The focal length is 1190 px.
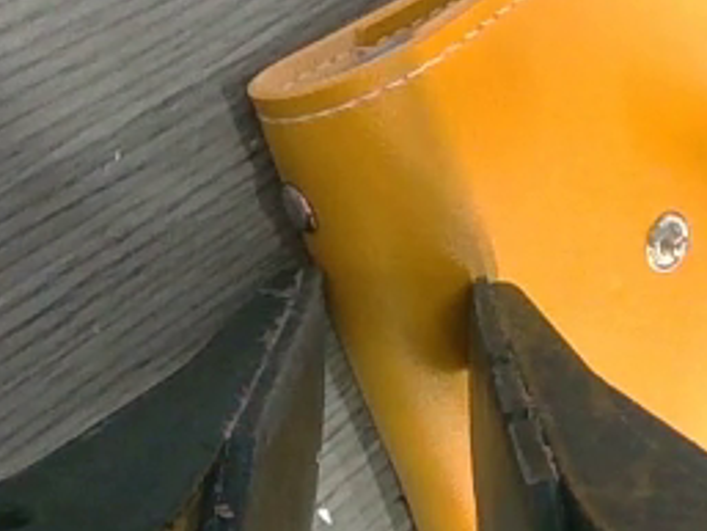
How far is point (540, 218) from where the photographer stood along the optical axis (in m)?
0.152

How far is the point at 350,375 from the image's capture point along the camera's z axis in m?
0.163

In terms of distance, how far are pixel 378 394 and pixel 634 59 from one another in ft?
0.184

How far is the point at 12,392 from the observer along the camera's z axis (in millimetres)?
132

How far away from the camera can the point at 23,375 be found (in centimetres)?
13.2

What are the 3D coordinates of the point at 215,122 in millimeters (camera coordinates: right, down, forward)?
(-16, -17, 140)

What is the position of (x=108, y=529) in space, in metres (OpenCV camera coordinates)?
(-0.015, 0.016, 0.076)

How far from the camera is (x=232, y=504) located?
8.1cm

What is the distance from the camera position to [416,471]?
0.162 metres

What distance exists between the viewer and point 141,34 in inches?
5.15

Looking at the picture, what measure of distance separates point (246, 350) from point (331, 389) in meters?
0.047

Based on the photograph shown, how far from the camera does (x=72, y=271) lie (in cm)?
13.3

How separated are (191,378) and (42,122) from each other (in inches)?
1.41

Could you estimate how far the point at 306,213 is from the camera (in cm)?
14.4

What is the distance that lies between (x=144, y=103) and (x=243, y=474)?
0.194 ft

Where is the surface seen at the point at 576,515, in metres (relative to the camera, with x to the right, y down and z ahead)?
(0.014, 0.016, 0.076)
